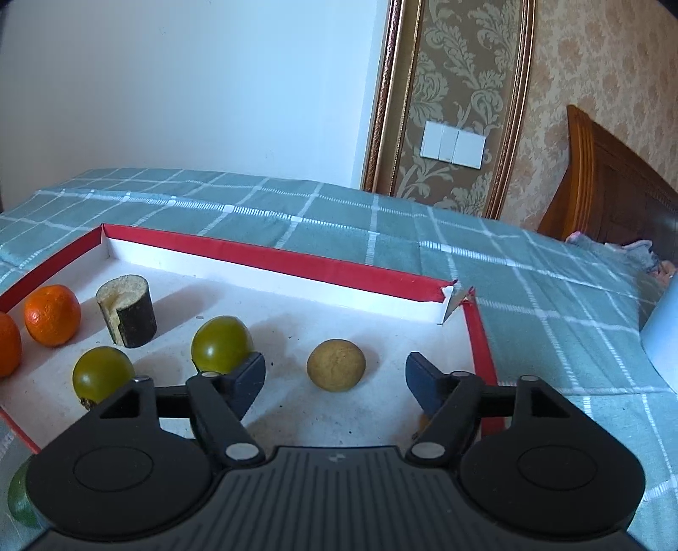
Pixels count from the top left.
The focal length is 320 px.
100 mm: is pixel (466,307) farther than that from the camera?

Yes.

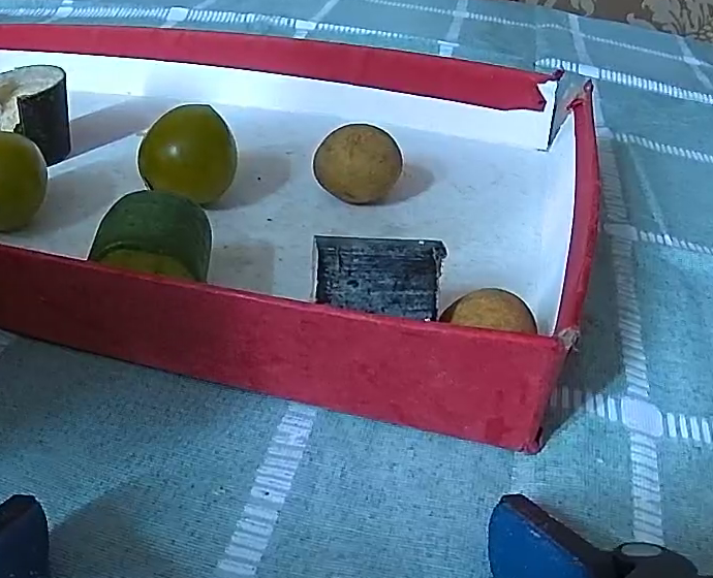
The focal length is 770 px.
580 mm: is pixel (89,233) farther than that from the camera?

No.

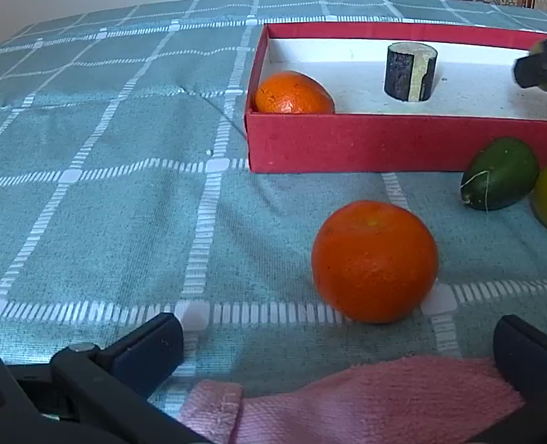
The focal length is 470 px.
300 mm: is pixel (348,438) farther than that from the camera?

No.

